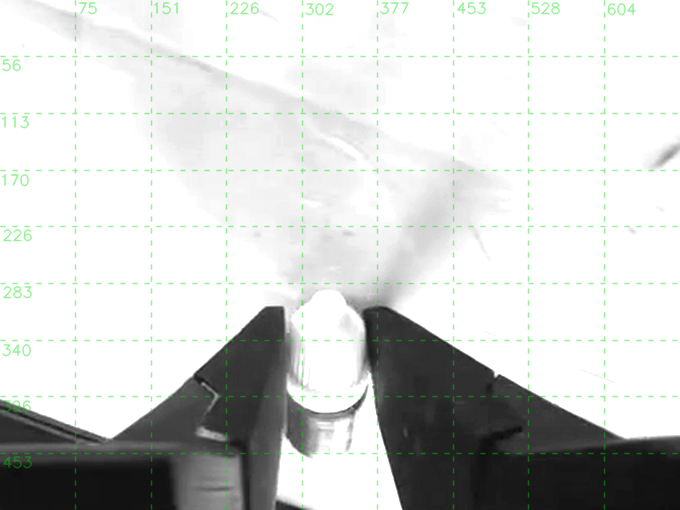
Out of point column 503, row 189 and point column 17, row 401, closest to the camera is point column 503, row 189.
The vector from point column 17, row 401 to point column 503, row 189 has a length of 195 mm.
